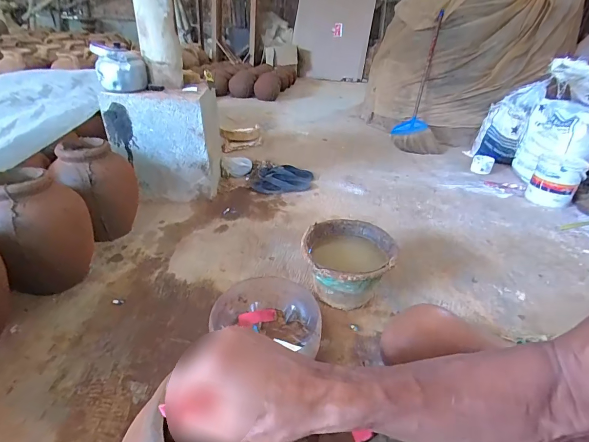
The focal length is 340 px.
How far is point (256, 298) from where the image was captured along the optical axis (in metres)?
0.869

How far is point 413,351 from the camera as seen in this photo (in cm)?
39.7

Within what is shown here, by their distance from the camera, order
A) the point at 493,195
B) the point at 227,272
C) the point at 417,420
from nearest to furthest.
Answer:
the point at 417,420, the point at 227,272, the point at 493,195

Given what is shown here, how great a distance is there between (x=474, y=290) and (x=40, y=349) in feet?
3.728

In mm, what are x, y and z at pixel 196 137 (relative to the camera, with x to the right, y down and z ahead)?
(-362, -310, 1274)

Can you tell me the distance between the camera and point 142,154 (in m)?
1.299

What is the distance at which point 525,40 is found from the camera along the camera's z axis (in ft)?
5.513

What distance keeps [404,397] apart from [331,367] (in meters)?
0.060

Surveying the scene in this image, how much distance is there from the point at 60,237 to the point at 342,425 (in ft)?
2.852

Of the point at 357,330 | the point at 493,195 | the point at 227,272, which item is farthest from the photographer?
the point at 493,195

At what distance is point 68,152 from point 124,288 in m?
0.429

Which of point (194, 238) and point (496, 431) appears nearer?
point (496, 431)

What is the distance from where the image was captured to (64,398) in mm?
694

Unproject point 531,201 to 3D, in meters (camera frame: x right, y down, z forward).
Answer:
(1.008, -0.084, 1.463)

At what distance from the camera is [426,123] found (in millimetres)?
2027

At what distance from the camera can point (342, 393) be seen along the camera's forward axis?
0.838 ft

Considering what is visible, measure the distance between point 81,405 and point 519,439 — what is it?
2.461ft

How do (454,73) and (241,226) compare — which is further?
(454,73)

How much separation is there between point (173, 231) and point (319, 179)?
27.90 inches

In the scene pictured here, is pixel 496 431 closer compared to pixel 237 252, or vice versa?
pixel 496 431

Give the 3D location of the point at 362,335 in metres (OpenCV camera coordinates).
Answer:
(0.168, 0.285, 0.853)

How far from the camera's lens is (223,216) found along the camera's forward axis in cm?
134.4

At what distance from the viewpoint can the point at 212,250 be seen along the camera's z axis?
108.8 centimetres
